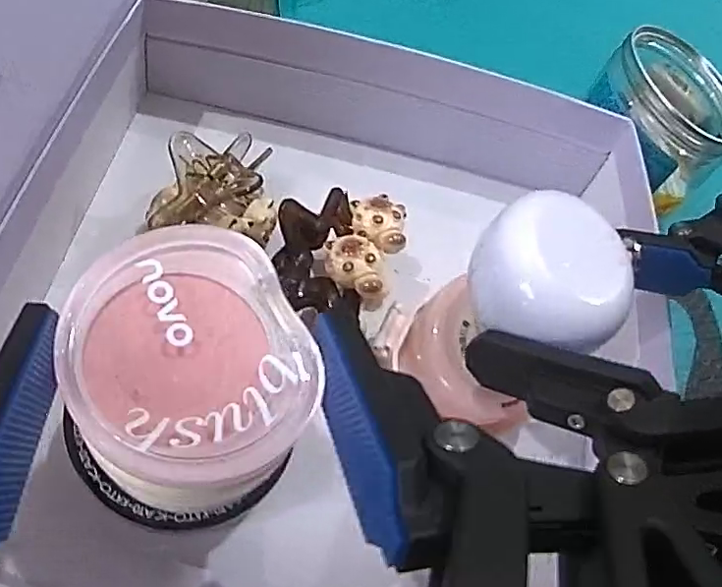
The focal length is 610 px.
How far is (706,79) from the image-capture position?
0.874 ft

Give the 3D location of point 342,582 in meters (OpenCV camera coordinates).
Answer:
(0.000, 0.094, 0.182)

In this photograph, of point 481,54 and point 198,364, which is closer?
point 198,364

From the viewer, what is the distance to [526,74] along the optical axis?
338mm

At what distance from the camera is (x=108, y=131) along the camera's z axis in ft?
0.70

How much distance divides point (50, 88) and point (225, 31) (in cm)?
8.3

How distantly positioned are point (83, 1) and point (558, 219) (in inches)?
6.57

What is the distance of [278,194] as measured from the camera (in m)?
0.24

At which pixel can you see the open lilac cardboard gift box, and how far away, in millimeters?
[580, 131], 244 millimeters

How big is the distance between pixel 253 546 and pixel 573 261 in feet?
0.41

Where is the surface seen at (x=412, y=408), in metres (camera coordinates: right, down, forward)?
(0.008, 0.017, 0.088)

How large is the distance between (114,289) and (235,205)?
0.333ft

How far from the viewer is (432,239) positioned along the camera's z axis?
0.822 feet

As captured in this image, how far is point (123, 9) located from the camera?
193mm

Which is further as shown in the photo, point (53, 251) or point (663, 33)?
point (663, 33)

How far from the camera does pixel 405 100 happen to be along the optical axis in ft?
0.79

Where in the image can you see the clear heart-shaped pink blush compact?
(187, 364)

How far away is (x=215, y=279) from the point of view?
0.11 m

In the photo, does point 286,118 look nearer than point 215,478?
No
